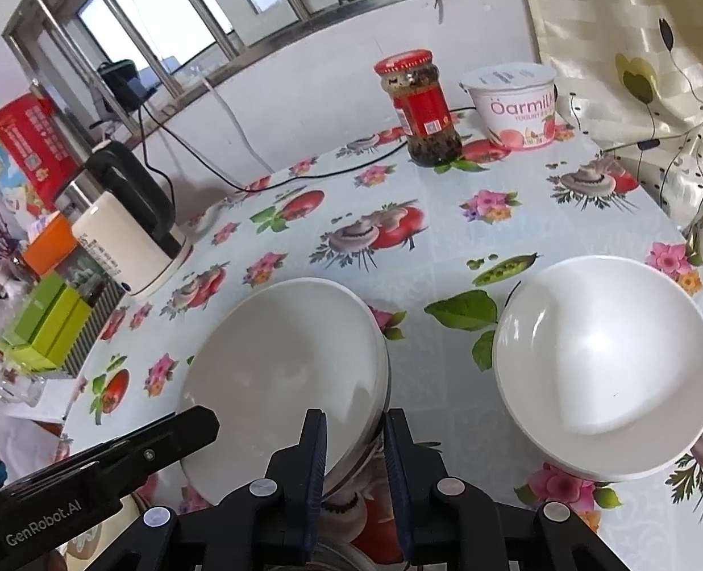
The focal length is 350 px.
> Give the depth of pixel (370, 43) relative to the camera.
45.9cm, roughly.
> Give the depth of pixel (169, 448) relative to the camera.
12.2cm, roughly.
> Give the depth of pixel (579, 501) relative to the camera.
12.2cm, roughly.
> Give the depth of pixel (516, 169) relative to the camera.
33.0cm, roughly.
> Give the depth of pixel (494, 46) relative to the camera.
42.7cm, roughly.
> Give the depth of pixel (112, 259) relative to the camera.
45.0cm, roughly.
